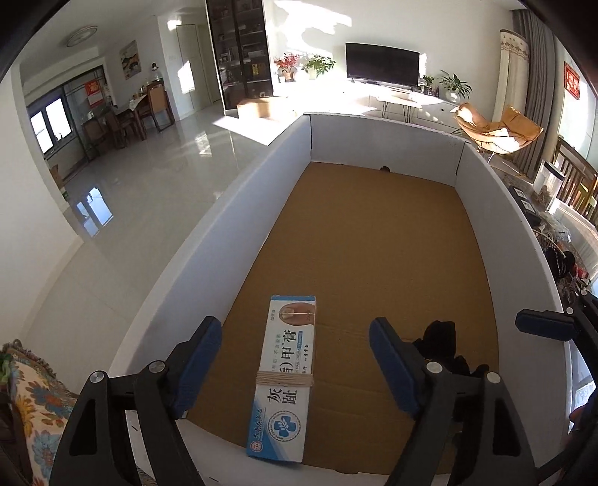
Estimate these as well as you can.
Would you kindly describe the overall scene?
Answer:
A large open container with white walls and a brown cardboard floor sits in a bright, sunlit living room, with dark gripper fingers reaching in from the near edge. Inside it are a slim printed package and a dark item on the right. Beyond it are a shiny tiled floor, potted plants, a tan lounge chair and a dining area.
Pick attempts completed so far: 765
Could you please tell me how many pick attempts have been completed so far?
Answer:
So far, 765 pick attempts have been completed.
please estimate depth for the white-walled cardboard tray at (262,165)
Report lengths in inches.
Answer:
9
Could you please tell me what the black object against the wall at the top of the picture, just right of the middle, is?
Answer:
It is a flat-screen television.
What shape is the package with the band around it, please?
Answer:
A long, flat rectangular box.
